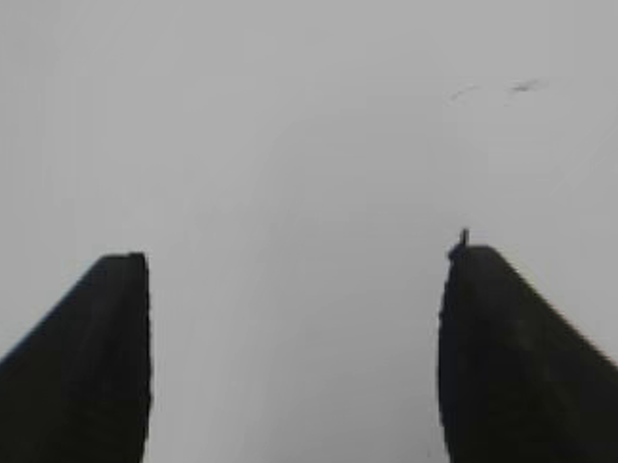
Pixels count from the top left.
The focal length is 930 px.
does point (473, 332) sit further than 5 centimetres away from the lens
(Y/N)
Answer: Y
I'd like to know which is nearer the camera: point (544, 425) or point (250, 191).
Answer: Point (544, 425) is nearer the lens.
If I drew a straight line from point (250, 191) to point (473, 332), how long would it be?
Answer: Roughly 28.4 centimetres.
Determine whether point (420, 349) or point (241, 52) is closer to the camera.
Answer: Point (420, 349) sits closer.
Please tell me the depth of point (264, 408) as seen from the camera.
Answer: Close to 34.5 centimetres.
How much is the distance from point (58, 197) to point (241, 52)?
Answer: I get 10.4 centimetres.
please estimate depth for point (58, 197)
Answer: That's 38.1 centimetres.
